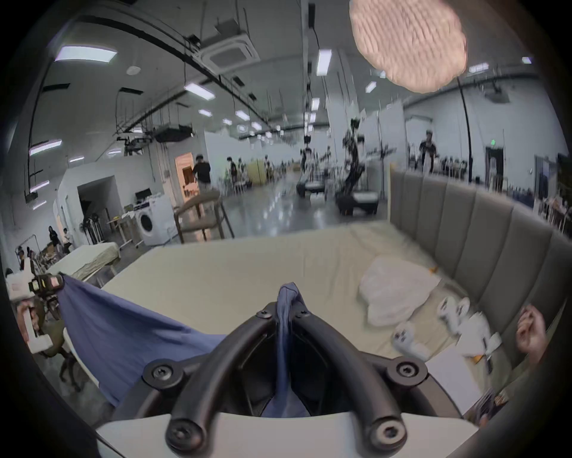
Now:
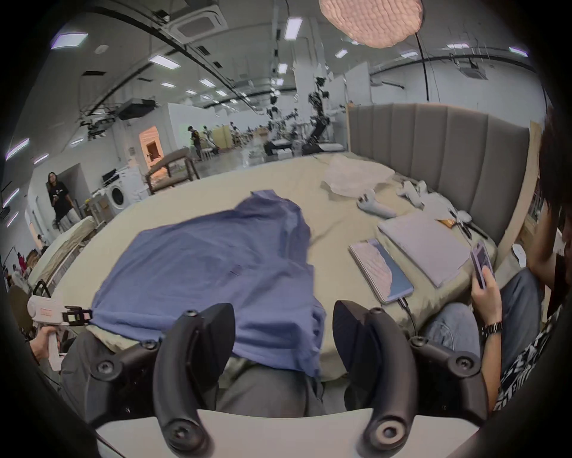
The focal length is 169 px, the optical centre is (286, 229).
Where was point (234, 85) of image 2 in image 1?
[268, 119]
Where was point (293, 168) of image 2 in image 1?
[329, 247]
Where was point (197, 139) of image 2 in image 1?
[232, 171]
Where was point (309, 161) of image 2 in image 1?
[345, 235]
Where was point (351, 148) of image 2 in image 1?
[390, 217]
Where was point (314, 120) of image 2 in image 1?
[348, 165]
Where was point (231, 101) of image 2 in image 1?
[266, 134]
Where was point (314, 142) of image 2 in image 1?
[348, 190]
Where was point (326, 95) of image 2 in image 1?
[361, 139]
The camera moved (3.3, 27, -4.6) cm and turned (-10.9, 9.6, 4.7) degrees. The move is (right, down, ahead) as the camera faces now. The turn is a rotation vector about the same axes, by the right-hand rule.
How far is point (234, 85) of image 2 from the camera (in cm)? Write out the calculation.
In image 1: (268, 119)
Lens distortion: too large to triangulate
Depth by eye ≈ 567.8 cm
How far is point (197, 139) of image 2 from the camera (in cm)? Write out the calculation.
In image 1: (232, 171)
Lens distortion: too large to triangulate
Depth by eye ≈ 602.6 cm
